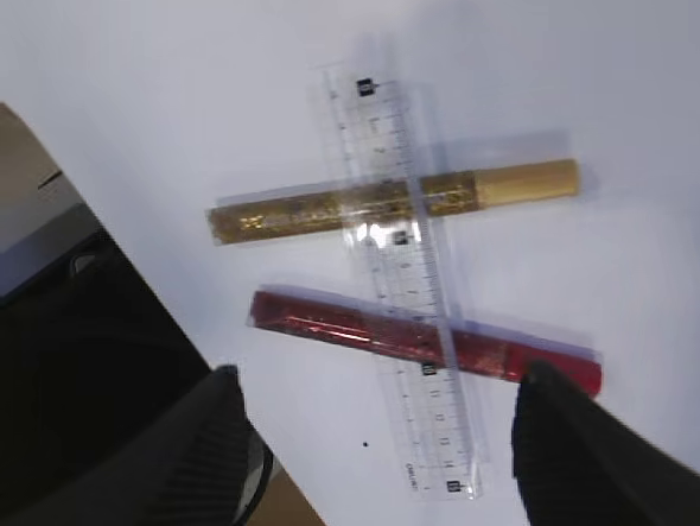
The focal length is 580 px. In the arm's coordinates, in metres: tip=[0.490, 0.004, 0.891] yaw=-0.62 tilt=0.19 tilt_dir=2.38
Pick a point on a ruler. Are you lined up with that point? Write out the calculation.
Ruler: at (402, 280)
Spot straight below the gripper: (419, 236)
Gap right in the picture: about -0.006 m
Gap up in the picture: about -0.018 m
Picture right, in the arm's axes = (cos(yaw), sin(yaw)) = (cos(-0.62), sin(-0.62)) = (0.814, -0.581)
Picture up, in the arm's axes = (-sin(yaw), cos(yaw)) = (0.581, 0.814)
Move = gap right * picture right + gap up * picture up = -0.006 * (0.814, -0.581) + (-0.018) * (0.581, 0.814) = (-0.015, -0.011) m
Target = tip + move = (0.490, 0.004) + (-0.015, -0.011) = (0.475, -0.007) m
Length of the move = sqrt((-0.015)^2 + (-0.011)^2) = 0.019 m
Lined up (within 0.02 m)? 0.019 < 0.02, so yes
